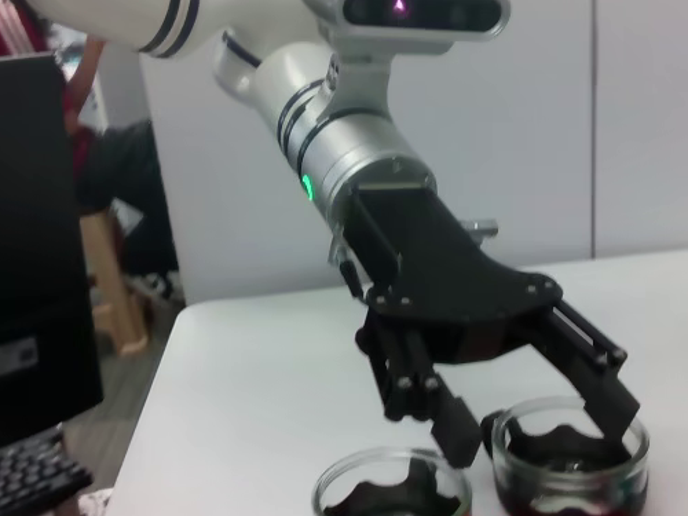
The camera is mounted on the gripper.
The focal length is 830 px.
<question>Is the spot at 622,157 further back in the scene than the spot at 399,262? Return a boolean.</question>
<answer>true</answer>
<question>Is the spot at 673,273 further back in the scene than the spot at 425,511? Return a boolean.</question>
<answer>true</answer>
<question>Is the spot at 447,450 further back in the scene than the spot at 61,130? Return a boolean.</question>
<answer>false</answer>
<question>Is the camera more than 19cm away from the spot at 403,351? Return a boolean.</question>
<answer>true</answer>
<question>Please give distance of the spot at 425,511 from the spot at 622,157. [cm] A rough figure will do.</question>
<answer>44cm</answer>
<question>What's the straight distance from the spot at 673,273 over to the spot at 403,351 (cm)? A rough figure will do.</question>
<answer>44cm</answer>
